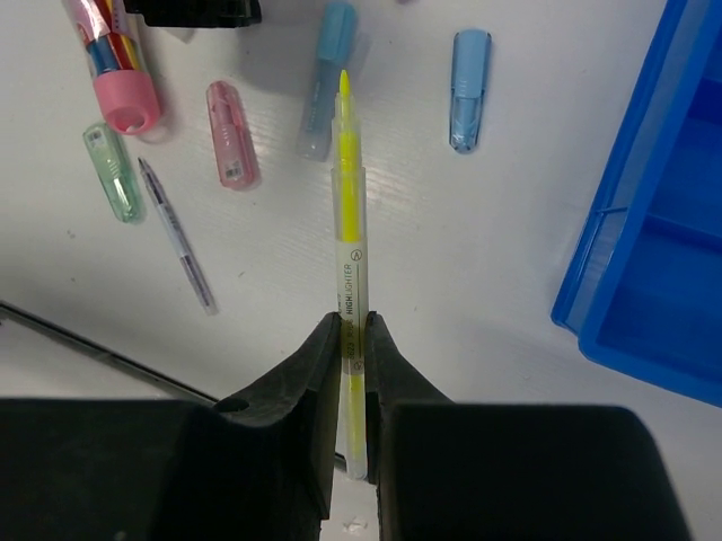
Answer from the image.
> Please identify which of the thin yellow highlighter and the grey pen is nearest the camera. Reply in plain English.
The nearer one is the thin yellow highlighter.
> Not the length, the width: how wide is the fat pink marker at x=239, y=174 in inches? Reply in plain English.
1 inch
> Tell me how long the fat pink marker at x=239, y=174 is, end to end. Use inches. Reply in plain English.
Probably 3 inches.
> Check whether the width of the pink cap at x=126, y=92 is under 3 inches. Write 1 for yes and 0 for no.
1
